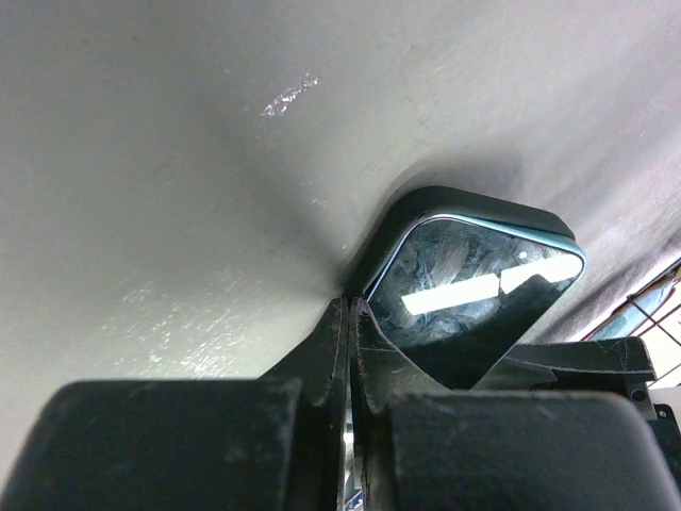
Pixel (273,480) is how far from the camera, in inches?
About 1.2 inches.
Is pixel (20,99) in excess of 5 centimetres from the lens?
Yes.
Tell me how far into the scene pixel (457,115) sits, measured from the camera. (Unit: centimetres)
About 11.7 centimetres.
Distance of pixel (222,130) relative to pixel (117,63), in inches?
About 0.9 inches.
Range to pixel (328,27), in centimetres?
About 8.0 centimetres.
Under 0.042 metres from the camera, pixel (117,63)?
No.
